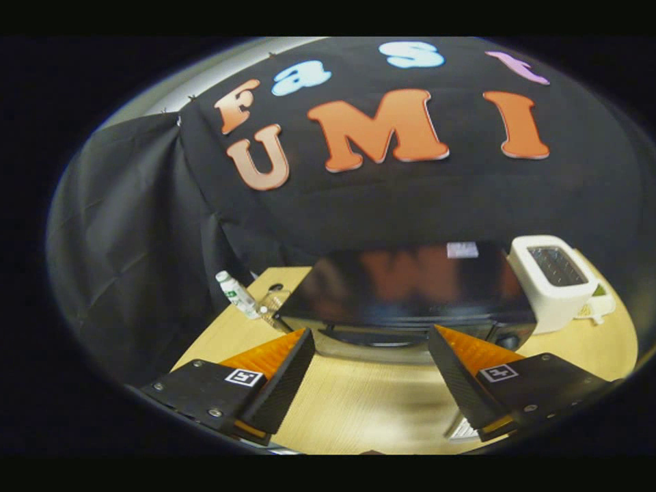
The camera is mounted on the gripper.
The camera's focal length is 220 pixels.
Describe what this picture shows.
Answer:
A fisheye view shows two black and orange gripper fingers over a light wooden table with a glossy black box-shaped object, a white device and a small bottle, in front of a black cloth with colorful letters on it.
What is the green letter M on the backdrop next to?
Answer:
The M is orange, and it's between the U and the I.
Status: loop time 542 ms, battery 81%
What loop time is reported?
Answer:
542 ms
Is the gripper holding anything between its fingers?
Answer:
No, there is nothing between the gripper's fingers.
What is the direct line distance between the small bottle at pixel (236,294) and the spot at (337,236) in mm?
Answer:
The small bottle at pixel (236,294) and the spot at (337,236) are 372 mm apart.
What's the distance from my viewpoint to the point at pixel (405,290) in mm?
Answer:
In this image, the depth of the point at pixel (405,290) is roughly 298 mm.
